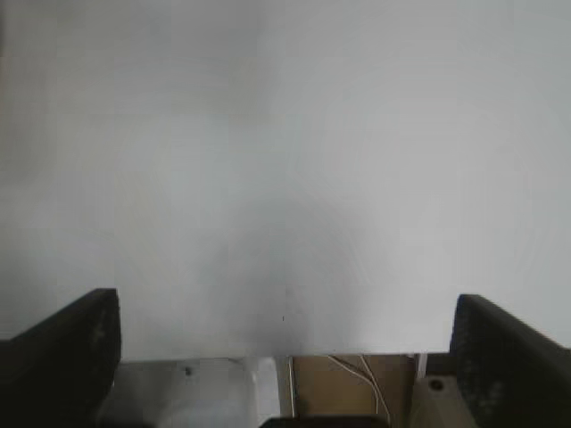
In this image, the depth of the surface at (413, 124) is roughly 282 mm.
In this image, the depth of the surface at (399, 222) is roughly 299 mm.
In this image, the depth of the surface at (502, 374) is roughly 98 mm.
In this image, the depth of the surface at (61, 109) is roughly 282 mm.
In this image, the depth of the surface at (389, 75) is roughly 275 mm.
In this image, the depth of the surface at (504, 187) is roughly 292 mm.
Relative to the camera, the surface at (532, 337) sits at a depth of 96 mm.
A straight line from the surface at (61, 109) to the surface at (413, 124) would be 216 mm long.
